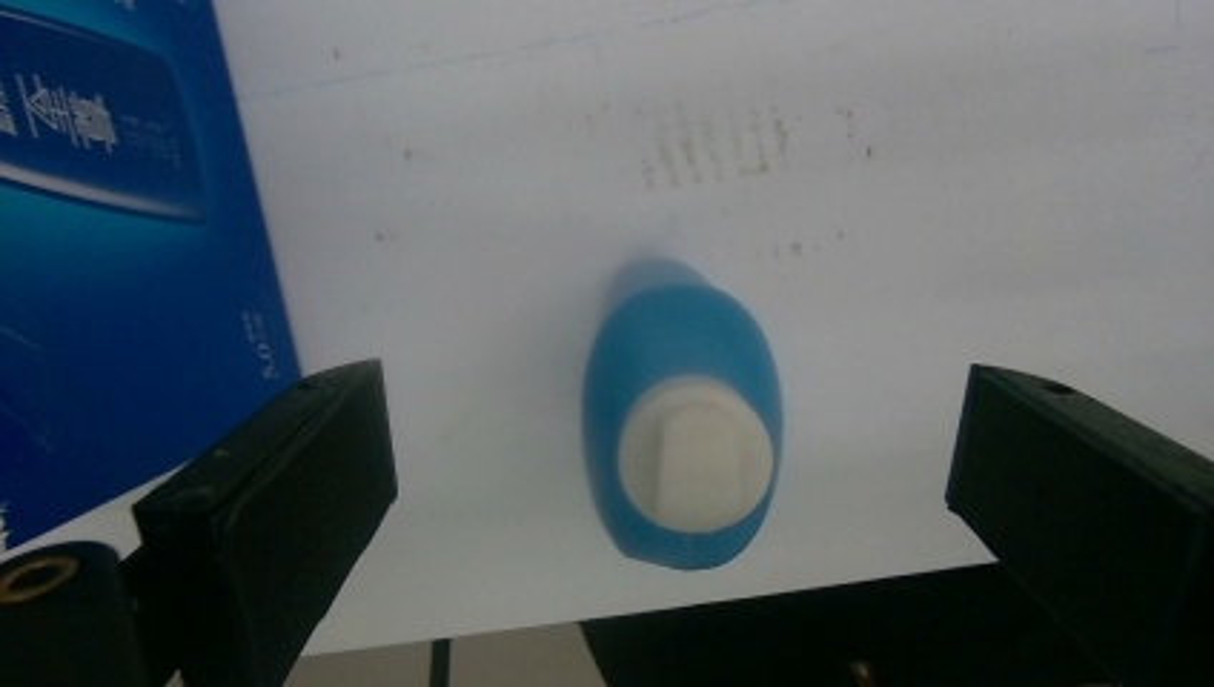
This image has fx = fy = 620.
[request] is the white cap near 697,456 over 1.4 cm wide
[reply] Yes.
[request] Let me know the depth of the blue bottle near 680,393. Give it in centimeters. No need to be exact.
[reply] Somewhere near 13 cm.
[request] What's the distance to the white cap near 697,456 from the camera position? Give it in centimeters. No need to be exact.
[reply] The camera is 13 cm from the white cap near 697,456.
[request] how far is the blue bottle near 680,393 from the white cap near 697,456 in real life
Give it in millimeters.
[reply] It comes to 14 mm.
